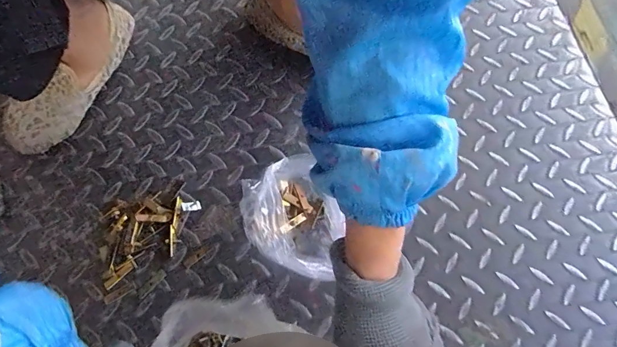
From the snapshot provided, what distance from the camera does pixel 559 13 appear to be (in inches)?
23.98

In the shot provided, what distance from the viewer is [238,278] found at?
16.80 inches

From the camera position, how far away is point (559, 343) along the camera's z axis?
0.433m

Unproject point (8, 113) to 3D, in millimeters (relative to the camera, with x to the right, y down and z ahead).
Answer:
(-389, -79, 444)

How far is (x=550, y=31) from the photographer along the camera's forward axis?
594 millimetres

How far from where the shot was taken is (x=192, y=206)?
0.441 meters

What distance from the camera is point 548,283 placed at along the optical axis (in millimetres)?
457

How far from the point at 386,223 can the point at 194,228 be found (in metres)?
0.273

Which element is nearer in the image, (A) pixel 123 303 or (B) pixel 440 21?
(B) pixel 440 21

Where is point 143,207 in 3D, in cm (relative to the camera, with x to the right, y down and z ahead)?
(-20.3, 4.2, 43.5)

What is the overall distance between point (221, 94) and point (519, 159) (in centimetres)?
39.8

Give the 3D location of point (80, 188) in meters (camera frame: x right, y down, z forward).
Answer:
(-0.295, 0.020, 0.450)

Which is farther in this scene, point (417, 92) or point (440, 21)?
point (417, 92)

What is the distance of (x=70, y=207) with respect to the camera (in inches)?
17.36

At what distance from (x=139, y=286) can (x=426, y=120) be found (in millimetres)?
362

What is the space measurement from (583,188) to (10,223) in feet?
2.329

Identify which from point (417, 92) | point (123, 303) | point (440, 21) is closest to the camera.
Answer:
point (440, 21)

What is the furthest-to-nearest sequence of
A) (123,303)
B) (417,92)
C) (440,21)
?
(123,303)
(417,92)
(440,21)

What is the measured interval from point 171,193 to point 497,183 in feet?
1.345

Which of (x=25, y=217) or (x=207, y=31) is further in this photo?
(x=207, y=31)

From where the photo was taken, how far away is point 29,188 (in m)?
0.442

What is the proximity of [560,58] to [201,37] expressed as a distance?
510 mm

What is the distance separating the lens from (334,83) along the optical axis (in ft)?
0.769
